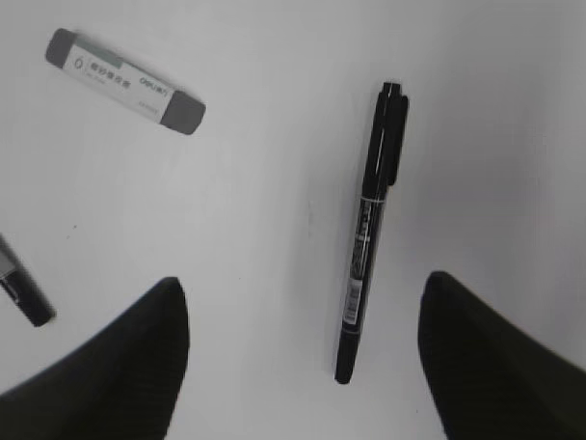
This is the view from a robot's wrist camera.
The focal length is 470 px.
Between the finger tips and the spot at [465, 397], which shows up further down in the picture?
the spot at [465, 397]
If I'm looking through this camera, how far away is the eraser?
190 millimeters
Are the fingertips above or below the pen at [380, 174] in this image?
below
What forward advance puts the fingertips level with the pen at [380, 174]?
89 millimeters
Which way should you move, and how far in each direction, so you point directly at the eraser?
83 millimeters to the left, 48 millimeters up
